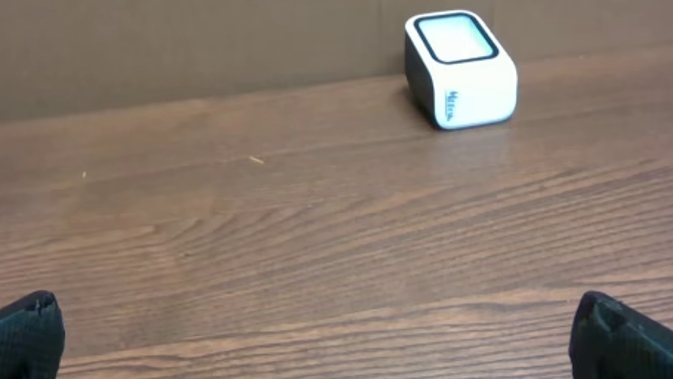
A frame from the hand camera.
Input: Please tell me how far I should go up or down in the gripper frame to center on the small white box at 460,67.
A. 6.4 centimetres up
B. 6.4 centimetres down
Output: B
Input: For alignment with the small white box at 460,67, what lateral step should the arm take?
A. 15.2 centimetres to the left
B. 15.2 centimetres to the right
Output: B
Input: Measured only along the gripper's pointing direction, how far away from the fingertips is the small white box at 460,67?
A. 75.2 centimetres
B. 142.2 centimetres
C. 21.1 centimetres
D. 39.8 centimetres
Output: D
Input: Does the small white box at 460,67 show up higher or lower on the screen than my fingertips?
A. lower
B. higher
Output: B
